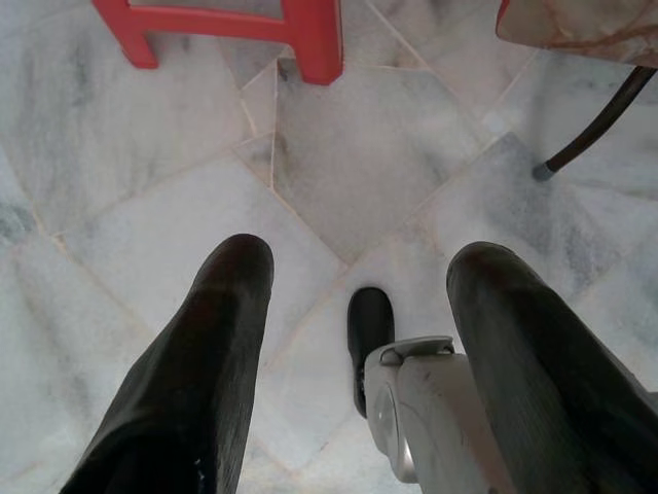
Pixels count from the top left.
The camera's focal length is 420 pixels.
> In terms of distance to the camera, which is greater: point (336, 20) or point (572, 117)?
point (572, 117)
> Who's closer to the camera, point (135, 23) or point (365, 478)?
point (135, 23)
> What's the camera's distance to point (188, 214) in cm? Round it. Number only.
65
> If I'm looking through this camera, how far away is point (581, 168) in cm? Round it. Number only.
66
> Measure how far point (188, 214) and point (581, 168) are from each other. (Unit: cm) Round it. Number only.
62
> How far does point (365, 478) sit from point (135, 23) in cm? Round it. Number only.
72
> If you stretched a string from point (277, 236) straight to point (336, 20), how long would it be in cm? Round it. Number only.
31
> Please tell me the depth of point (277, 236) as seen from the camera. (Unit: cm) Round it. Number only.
65
